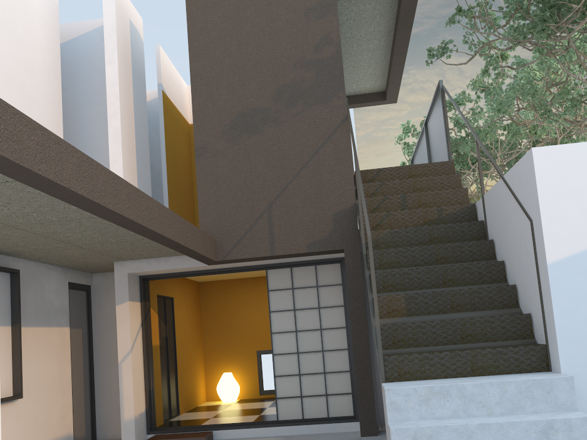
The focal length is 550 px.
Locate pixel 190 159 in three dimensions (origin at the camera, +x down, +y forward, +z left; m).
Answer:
(-1.06, 9.97, 1.83)

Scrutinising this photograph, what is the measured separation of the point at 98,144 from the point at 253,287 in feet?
11.3

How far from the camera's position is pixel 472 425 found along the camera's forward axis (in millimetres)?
3173

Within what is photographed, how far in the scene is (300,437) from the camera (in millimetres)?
6104

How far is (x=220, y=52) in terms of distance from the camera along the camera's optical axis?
21.5ft

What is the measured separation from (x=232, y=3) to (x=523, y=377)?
5194 mm

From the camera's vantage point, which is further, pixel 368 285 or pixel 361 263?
pixel 361 263

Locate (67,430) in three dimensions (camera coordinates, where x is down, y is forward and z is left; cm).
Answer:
(244, 621, 263)

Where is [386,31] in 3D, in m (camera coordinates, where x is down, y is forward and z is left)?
(-2.61, 7.99, -1.29)

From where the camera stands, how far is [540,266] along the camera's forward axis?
378 centimetres

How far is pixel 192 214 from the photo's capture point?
9.68m

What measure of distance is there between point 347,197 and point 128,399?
134 inches

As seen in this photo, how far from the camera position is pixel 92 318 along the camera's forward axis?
23.8 ft

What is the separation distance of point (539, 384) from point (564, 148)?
159 cm

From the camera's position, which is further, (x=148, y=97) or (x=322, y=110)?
(x=148, y=97)

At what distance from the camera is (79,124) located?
781 cm

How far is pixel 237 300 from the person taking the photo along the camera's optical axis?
9.47m

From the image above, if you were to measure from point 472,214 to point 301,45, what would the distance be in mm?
2731

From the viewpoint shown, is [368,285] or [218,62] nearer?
[368,285]

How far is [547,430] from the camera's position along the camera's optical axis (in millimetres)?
3125

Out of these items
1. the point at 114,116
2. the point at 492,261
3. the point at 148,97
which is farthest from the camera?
the point at 148,97

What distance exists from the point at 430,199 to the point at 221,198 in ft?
7.42

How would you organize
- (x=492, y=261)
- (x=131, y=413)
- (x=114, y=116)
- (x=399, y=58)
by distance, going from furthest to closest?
(x=399, y=58)
(x=114, y=116)
(x=131, y=413)
(x=492, y=261)
